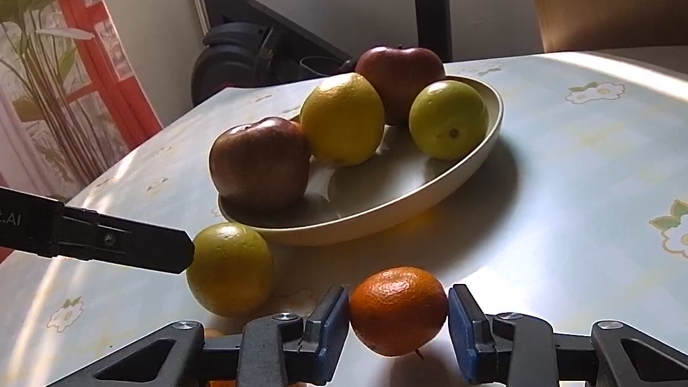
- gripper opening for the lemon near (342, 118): 5.3 cm
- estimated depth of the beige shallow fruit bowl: 28.4 cm
